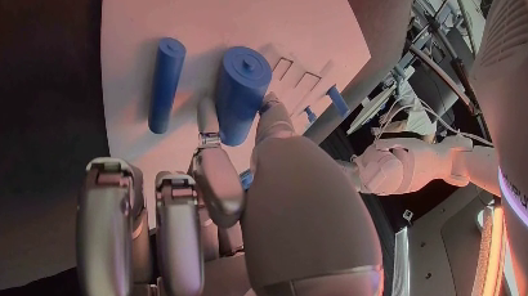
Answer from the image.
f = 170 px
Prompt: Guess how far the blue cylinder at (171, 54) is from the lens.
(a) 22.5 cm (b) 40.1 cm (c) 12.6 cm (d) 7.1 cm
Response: (d) 7.1 cm

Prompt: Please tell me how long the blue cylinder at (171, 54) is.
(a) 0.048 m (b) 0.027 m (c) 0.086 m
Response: (a) 0.048 m

